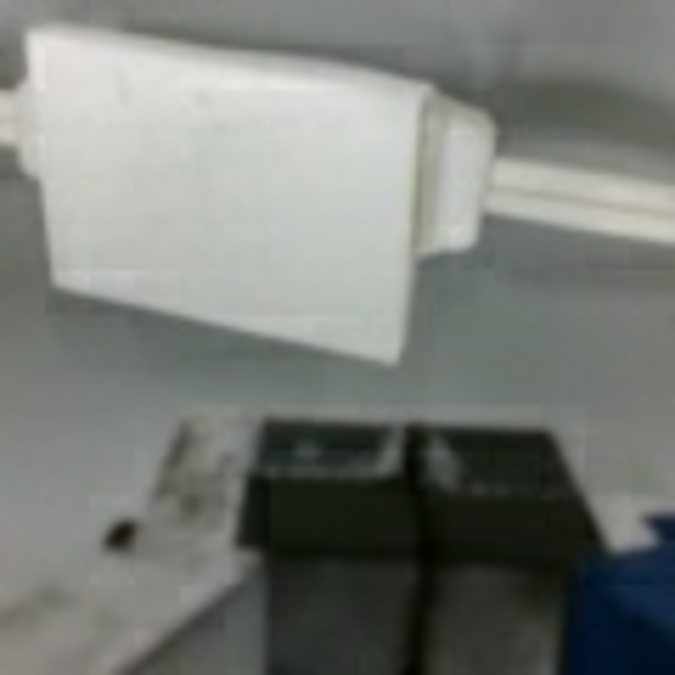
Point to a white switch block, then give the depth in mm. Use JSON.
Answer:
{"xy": [239, 199], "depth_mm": 92}

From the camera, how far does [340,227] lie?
9.2cm

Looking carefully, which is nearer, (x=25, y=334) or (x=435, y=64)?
(x=435, y=64)

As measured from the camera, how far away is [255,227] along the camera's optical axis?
0.093 m

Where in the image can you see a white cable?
[593, 199]

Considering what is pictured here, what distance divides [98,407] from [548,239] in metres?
0.075

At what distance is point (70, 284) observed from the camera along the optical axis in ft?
0.324

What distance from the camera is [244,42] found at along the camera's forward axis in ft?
0.352

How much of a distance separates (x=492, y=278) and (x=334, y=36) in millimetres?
40

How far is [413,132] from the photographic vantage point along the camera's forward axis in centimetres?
8.8

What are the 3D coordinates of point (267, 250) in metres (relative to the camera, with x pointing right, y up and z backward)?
(-0.011, 0.013, -0.094)

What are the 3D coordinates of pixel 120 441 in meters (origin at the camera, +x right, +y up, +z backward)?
(-0.040, -0.013, -0.141)

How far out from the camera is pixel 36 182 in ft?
0.393

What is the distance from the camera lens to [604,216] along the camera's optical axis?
105mm

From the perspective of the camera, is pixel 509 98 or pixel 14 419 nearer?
pixel 509 98

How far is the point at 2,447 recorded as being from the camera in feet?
0.470

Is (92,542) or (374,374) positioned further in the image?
(92,542)

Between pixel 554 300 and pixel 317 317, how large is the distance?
0.043 meters
